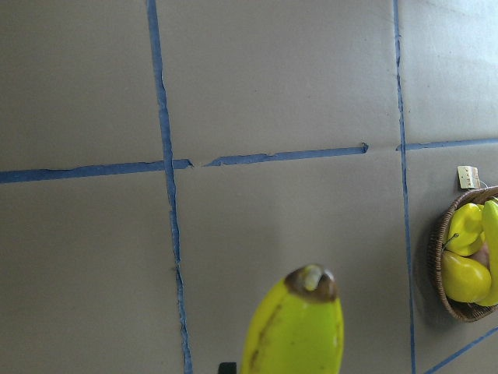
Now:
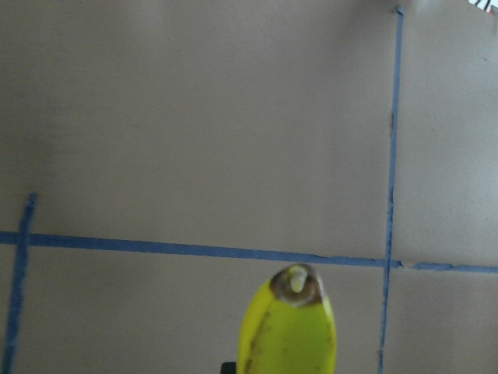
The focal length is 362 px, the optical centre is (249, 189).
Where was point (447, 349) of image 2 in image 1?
[274, 248]
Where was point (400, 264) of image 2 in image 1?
[188, 163]
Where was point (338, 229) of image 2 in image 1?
[78, 132]
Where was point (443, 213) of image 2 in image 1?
[245, 95]
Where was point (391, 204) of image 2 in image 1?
[161, 91]
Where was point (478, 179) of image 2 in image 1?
[289, 49]
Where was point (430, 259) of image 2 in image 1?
[234, 151]
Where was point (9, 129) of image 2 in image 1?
out of view
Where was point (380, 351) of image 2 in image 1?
[177, 267]
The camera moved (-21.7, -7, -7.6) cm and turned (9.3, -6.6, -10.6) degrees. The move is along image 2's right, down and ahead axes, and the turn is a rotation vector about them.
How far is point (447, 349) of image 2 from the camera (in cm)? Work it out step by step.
Same point in image 1: (274, 248)
Lens distortion: small
Without the rotation = (274, 248) rotated by (-9.3, 6.6, 10.6) degrees = (301, 319)
Disparity in x = 301 - 447 = -146 px
Pixels from centre = 301 - 249 = 52 px
Depth = (focal length · move right - pixels from centre · move ahead) / disparity = (362 · (-21.7) - 52 · (-7.6)) / (-146) = (-7855.4 - (-395.2)) / (-146) = -7460.2 / (-146) = 51.1 cm
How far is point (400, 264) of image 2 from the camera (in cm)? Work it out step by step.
Same point in image 1: (188, 163)
Lens distortion: small
Without the rotation = (188, 163) rotated by (-9.3, 6.6, 10.6) degrees = (230, 215)
Disparity in x = 230 - 400 = -170 px
Pixels from centre = 230 - 249 = -19 px
Depth = (focal length · move right - pixels from centre · move ahead) / disparity = (362 · (-21.7) - (-19) · (-7.6)) / (-170) = (-7855.4 - 144.4) / (-170) = -7999.8 / (-170) = 47.1 cm
